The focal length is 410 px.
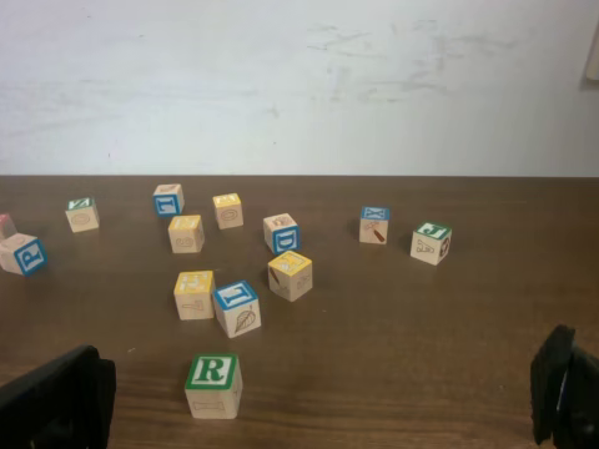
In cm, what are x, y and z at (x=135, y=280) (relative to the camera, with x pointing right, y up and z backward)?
(-16.6, -5.6, -41.1)

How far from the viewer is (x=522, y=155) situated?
59.7 cm

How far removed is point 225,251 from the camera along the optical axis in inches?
17.82

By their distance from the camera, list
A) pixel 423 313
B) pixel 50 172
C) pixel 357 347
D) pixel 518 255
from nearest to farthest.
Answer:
1. pixel 357 347
2. pixel 423 313
3. pixel 518 255
4. pixel 50 172

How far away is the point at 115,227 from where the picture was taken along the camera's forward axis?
50.5 cm

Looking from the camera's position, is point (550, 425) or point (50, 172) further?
point (50, 172)

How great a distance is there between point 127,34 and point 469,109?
1.590 feet

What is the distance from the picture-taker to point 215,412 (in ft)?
0.89

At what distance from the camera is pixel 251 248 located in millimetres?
456

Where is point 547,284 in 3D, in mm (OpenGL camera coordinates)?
(240, -59, -386)

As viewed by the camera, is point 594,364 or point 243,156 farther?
point 243,156

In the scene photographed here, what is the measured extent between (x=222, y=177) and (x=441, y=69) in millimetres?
354

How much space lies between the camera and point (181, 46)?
21.74 inches

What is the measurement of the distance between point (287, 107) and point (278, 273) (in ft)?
0.99

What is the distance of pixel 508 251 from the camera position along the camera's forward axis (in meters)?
0.44

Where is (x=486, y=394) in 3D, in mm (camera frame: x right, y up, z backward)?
(131, -120, -282)

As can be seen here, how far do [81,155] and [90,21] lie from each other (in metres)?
0.20

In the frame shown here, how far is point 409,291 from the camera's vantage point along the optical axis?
384 mm

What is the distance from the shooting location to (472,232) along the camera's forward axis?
473 millimetres

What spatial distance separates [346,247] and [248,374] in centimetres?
19.4

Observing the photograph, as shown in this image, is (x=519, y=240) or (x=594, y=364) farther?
(x=519, y=240)

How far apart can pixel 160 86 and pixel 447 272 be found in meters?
0.46

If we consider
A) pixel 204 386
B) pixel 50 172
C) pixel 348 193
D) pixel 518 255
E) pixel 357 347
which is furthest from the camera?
pixel 50 172
